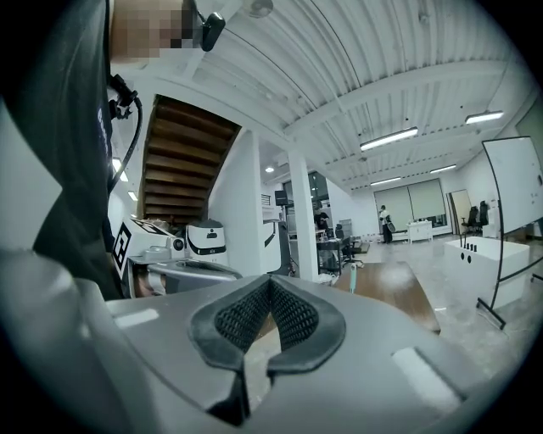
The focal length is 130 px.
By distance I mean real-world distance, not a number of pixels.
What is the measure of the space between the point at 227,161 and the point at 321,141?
1.92 m

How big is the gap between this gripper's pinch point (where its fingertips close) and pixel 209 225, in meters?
1.90

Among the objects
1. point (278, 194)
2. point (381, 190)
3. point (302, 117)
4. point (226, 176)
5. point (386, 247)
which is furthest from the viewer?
point (381, 190)

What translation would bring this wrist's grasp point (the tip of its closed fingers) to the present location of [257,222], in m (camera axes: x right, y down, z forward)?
(-0.171, 0.080, 1.437)

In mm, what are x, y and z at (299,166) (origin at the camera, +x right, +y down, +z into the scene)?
(487, -791, 2150)

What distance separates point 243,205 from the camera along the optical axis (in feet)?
5.72

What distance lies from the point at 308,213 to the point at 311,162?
140.0 cm

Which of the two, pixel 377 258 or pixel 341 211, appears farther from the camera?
pixel 341 211

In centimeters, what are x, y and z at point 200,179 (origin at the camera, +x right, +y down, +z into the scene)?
(-131.7, -59.7, 214.6)

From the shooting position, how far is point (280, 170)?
7607mm

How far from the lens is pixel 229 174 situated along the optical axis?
2128 mm

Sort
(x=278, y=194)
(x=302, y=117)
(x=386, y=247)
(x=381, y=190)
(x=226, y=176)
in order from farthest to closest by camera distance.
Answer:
(x=381, y=190) > (x=386, y=247) > (x=278, y=194) > (x=226, y=176) > (x=302, y=117)

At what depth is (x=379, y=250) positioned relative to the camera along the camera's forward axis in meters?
3.74

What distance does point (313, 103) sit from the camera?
149.5cm

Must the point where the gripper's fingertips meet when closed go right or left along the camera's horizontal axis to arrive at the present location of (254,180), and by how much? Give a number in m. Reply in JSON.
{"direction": "left", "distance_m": 0.227}

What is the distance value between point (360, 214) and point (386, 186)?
5.456 ft

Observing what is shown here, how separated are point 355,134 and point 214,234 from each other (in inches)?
124.47

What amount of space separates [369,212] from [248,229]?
5.34 metres

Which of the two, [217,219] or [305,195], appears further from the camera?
[217,219]

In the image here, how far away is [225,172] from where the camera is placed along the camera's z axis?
2260 millimetres

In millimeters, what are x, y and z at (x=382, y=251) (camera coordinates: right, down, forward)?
(3856, 1396, 3570)

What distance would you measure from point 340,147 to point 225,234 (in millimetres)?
3016

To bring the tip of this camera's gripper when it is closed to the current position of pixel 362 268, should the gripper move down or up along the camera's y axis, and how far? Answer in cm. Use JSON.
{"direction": "down", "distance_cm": 48.2}

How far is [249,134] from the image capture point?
1.80m

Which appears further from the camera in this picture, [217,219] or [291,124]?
[217,219]

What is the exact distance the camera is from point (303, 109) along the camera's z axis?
1608mm

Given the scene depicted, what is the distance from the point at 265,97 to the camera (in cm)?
137.0
